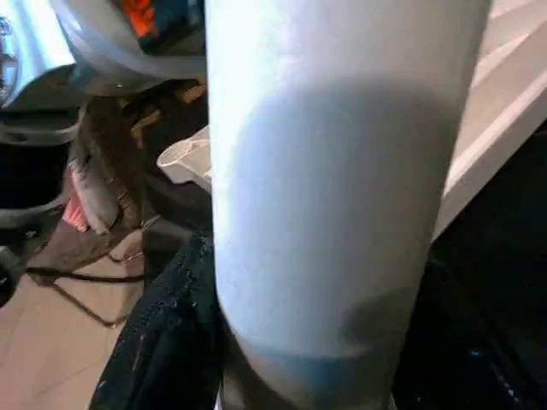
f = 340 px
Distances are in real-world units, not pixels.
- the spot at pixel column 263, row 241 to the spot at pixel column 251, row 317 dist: 1.8 centimetres
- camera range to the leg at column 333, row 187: 5.5 centimetres
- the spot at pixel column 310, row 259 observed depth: 6.0 centimetres
